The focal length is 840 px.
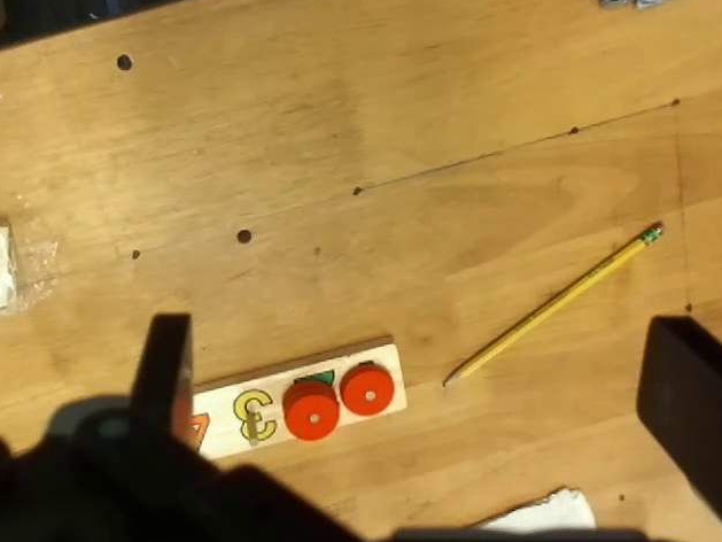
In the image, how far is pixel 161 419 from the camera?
4.72 inches

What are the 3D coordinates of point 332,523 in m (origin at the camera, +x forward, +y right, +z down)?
(0.091, -0.003, 0.027)

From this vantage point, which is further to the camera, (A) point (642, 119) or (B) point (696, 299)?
(B) point (696, 299)

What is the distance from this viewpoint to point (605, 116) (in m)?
0.55

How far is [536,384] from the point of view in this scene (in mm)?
631

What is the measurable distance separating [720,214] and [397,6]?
0.27m

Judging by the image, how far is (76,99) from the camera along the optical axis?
47.5 cm

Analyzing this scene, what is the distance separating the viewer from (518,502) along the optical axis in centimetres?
67.6

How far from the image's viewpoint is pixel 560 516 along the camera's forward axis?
680 mm

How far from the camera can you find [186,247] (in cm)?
52.8

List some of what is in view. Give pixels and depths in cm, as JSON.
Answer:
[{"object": "yellow pencil", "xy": [557, 303], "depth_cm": 59.4}]

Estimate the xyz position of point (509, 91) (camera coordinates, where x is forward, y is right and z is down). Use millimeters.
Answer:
(533, 91, -112)

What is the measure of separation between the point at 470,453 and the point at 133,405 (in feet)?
1.80

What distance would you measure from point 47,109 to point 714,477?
16.81 inches

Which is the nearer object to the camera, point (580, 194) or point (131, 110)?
point (131, 110)

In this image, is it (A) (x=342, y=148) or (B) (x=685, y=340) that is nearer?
(B) (x=685, y=340)

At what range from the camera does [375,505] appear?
64.9cm

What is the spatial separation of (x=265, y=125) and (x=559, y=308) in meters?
0.24
